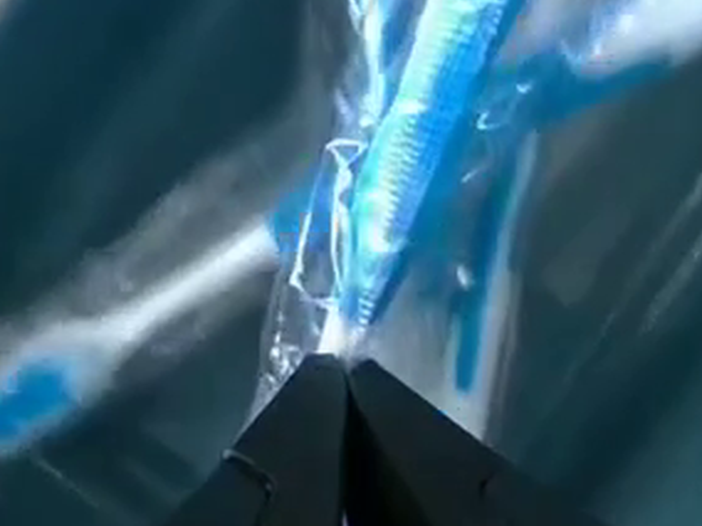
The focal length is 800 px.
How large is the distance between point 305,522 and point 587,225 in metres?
0.102

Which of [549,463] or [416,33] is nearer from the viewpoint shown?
[416,33]

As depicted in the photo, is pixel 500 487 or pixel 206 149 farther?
pixel 206 149

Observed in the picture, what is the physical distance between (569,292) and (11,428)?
100mm

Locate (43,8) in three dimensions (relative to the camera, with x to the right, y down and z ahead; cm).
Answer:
(-4.8, -4.0, 12.0)

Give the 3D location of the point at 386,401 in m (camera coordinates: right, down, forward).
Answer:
(0.004, 0.016, 0.091)

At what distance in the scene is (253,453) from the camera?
0.076 meters

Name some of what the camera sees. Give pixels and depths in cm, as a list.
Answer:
- blue toothbrush (443, 18): 10.2 cm

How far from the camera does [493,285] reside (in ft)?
0.414

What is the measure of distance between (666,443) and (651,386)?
0.011 m

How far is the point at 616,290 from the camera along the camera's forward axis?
0.154m

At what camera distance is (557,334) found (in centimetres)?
15.1

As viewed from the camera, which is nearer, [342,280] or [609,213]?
[342,280]

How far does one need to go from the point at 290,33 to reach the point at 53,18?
51mm

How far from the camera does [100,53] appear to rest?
13.8 centimetres

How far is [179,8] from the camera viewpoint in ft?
0.492

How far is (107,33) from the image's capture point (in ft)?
0.448

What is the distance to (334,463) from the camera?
7.5 cm
